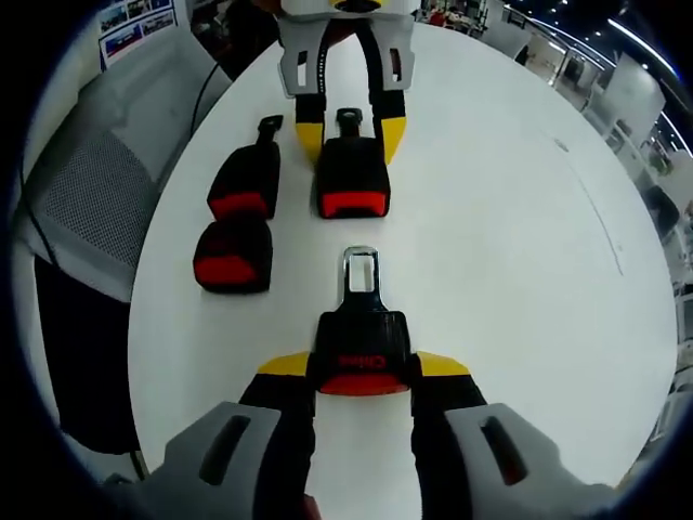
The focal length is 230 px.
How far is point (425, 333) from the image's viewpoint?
14.0 cm

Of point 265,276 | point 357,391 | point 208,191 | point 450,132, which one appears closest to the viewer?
point 357,391

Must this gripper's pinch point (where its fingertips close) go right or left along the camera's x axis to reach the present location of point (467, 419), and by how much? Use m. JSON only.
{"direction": "right", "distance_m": 0.031}

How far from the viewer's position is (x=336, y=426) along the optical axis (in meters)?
0.112

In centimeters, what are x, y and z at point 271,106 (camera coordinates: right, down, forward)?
(-11.7, -22.3, 26.5)

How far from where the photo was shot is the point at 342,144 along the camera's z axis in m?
0.169

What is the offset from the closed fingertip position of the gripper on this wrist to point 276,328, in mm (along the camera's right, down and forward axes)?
(-53, -18, 13)

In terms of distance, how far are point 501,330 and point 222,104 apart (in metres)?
0.488

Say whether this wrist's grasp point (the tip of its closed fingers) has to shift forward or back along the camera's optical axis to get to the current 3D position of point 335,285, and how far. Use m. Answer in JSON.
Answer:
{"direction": "forward", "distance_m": 0.027}

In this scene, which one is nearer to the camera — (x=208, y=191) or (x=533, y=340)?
(x=533, y=340)

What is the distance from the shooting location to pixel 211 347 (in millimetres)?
129

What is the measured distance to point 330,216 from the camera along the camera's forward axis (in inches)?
6.52

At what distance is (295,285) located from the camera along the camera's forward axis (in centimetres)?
15.2

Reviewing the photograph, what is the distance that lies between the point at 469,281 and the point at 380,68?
17.0 centimetres

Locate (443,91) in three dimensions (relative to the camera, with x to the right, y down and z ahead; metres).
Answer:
(0.161, -0.297, 0.301)

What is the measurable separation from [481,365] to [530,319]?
0.064 m

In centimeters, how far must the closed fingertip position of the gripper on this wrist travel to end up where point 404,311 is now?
4.6

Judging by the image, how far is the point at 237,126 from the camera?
244mm

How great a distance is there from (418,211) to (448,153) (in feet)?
0.344

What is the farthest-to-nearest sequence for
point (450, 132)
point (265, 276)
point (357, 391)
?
point (450, 132)
point (265, 276)
point (357, 391)

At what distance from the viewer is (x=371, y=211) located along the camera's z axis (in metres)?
0.164

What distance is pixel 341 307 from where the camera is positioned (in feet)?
0.431

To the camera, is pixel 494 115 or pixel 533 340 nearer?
pixel 533 340

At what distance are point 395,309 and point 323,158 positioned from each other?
4.80 inches

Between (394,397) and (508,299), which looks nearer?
(394,397)

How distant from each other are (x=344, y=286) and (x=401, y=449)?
11.3cm

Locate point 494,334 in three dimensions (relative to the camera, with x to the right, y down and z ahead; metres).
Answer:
(0.104, 0.054, 0.139)
